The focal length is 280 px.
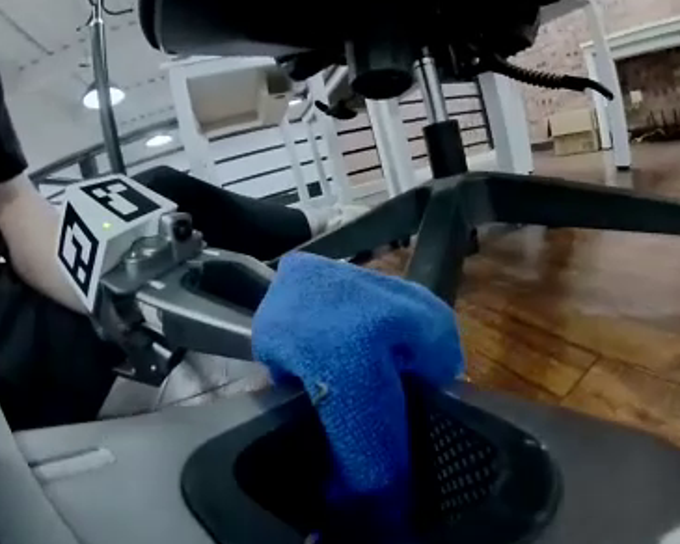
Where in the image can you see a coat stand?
(103,10)

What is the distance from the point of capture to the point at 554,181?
0.791 ft

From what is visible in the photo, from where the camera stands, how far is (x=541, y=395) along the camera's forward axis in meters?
0.194

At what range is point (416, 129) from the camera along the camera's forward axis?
2.563m

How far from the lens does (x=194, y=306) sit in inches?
6.78

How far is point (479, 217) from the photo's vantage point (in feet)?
0.998

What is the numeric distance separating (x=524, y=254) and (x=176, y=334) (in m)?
0.507

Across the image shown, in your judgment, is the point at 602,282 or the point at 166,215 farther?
the point at 602,282

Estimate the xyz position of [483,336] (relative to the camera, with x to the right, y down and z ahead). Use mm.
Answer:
(160, 76, 292)

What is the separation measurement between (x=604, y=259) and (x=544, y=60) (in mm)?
2900

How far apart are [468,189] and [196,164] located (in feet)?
3.123

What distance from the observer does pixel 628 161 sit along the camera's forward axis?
705 millimetres

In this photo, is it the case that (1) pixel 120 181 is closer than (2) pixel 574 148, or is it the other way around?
(1) pixel 120 181

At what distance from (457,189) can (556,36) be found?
2993mm

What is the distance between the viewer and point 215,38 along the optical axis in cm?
27.1

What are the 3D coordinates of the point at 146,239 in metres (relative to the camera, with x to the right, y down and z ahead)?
(-0.154, -0.022, 0.202)

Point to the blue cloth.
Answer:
(345,336)

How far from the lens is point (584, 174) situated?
33.75 inches

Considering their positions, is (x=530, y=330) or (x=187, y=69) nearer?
(x=530, y=330)
